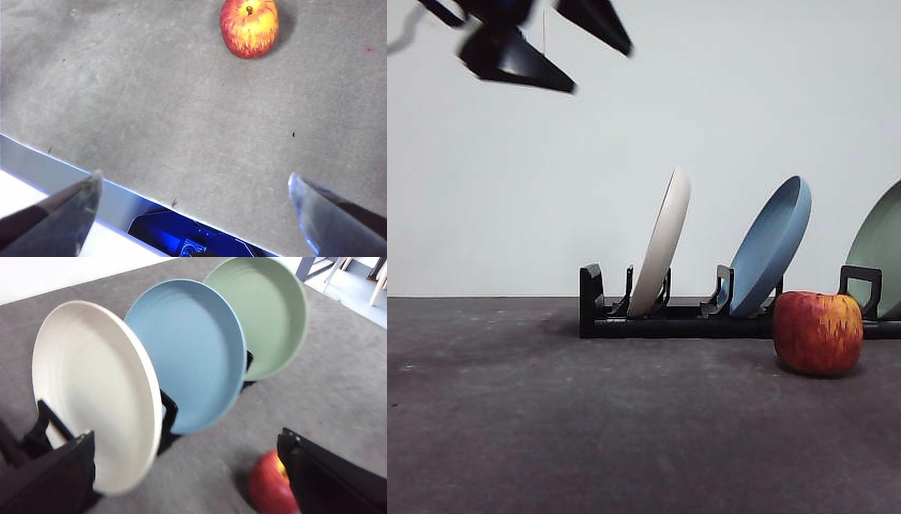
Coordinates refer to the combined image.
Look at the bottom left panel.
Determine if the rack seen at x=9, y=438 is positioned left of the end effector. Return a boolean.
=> True
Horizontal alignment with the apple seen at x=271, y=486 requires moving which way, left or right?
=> right
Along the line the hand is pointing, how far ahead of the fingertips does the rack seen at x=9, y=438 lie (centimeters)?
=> 16.8
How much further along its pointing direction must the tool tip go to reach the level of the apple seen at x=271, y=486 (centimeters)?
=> 17.3
